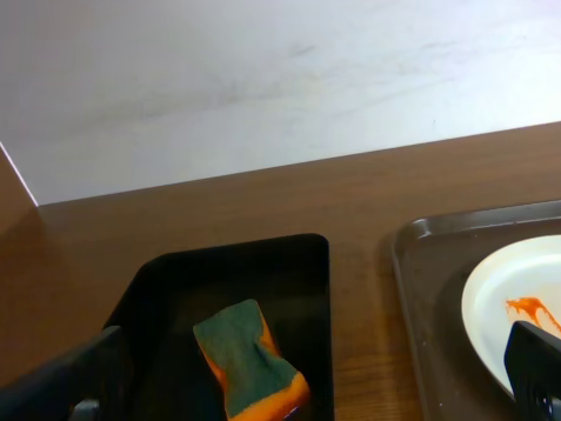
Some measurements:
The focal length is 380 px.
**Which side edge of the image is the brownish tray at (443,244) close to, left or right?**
right

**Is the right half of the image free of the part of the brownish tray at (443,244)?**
no

